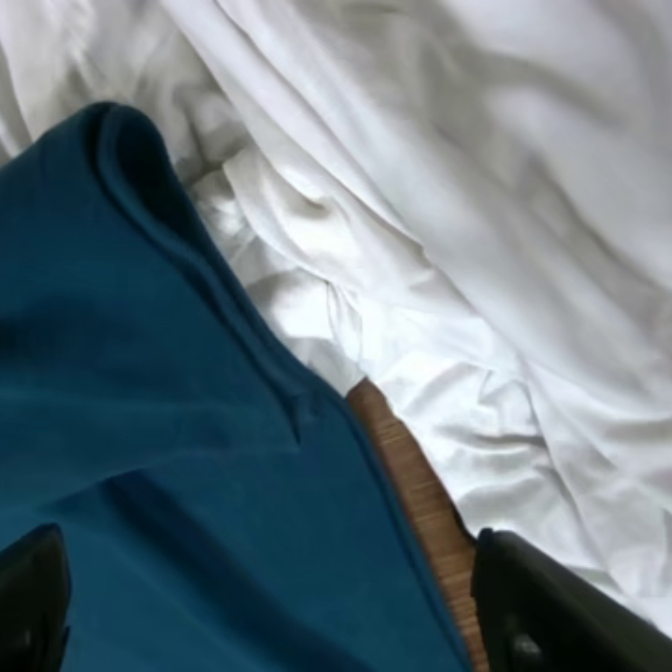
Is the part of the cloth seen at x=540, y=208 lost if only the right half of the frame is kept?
no
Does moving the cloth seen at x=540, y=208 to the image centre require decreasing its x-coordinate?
yes
